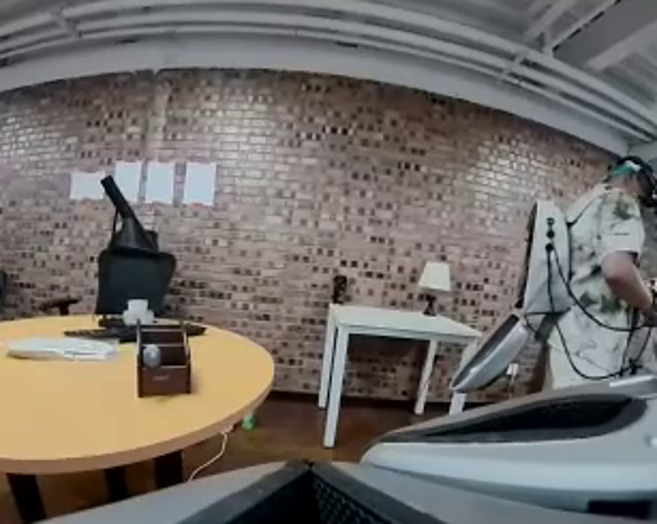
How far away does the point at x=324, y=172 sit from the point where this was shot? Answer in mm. The camera is 2289 mm from the point at x=324, y=172.
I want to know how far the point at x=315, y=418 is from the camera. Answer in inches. I'd estimate 80.0 in.
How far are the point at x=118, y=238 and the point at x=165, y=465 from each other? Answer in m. Estimated: 0.825 m.
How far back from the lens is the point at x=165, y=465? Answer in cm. 70.2 cm or so.
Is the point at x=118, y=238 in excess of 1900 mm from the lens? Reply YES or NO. NO
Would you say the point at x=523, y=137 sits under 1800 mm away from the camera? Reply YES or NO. NO
